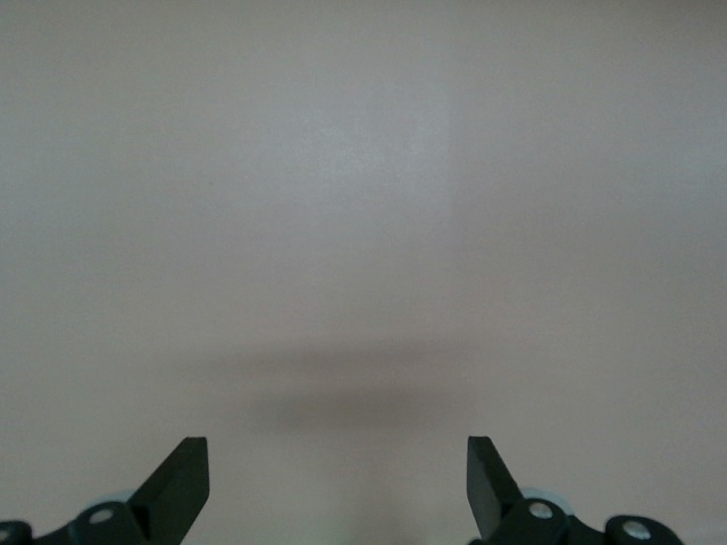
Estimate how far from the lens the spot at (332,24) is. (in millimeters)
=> 568 millimeters
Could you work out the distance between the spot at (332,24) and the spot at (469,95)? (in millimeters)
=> 202 millimeters
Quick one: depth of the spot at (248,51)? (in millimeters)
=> 568 millimeters
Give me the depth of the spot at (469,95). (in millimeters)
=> 585 millimeters
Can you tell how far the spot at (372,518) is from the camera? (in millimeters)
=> 642 millimeters
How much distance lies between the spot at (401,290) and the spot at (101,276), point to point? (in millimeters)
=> 407 millimeters
